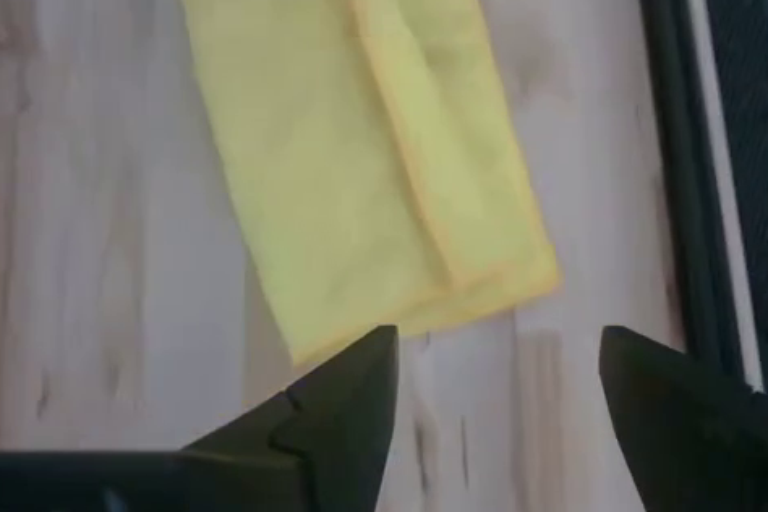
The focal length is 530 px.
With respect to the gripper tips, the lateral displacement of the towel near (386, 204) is 44 millimetres to the left.
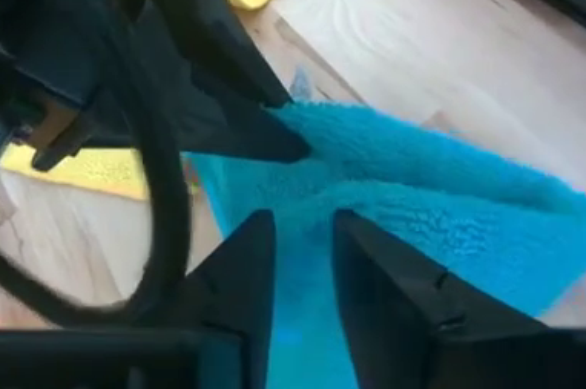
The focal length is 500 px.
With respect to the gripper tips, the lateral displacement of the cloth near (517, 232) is 71 millimetres to the right.
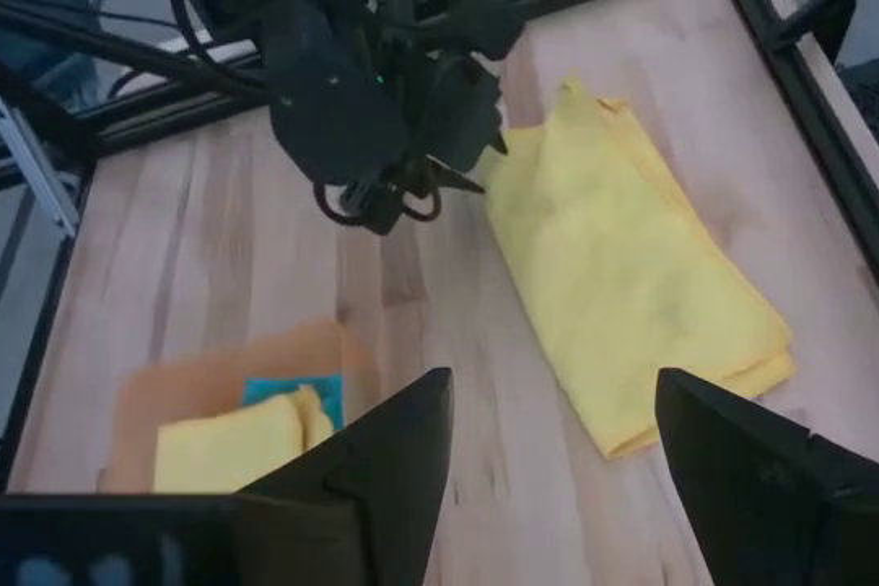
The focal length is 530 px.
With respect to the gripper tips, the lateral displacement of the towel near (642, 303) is 89 millimetres to the right.
